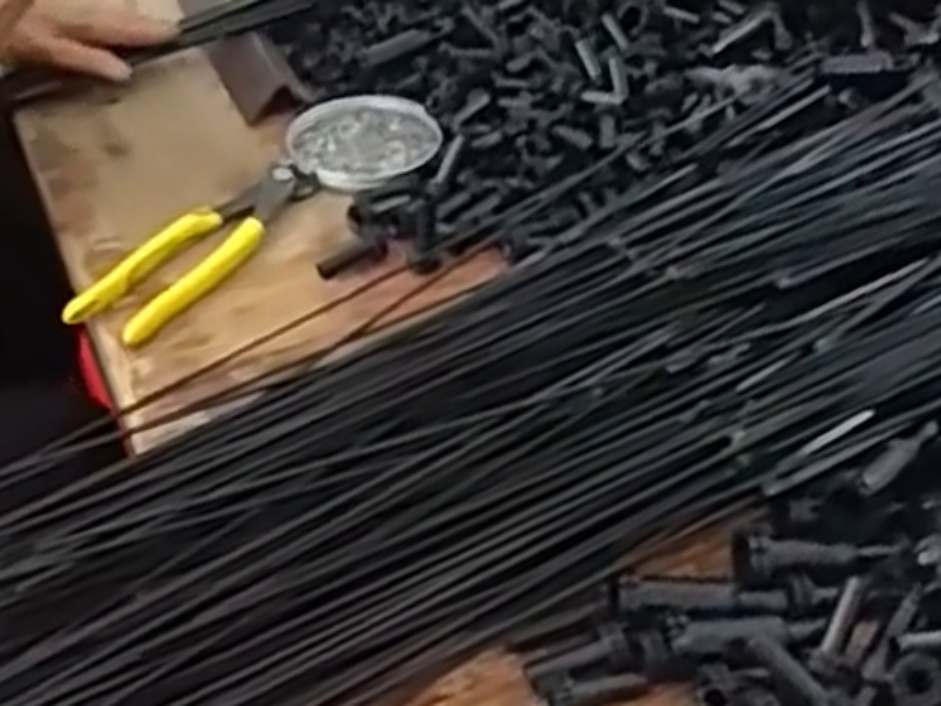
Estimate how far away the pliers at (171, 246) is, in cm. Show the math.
Opposite edges: (64, 310), (309, 182)
Physical span across the view ≈ 14.6 cm
Span in pixels = sqrt((309 - 64)^2 + (310 - 182)^2) = 276 px
Focal length ≈ 1330 px
Depth = focal length * physical span / span in pixels = 1330 * 14.6 / 276 = 70.4 cm
